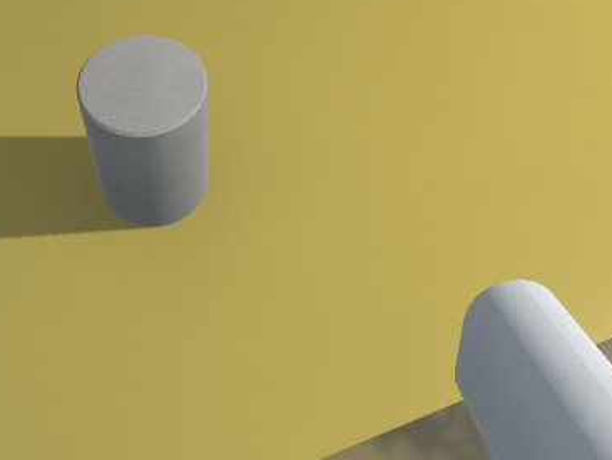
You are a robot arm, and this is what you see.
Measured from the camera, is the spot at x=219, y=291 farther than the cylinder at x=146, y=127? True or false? true
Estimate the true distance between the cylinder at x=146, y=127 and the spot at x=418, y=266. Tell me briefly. About 88 millimetres apart.
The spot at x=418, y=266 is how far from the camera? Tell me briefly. Roughly 214 millimetres.
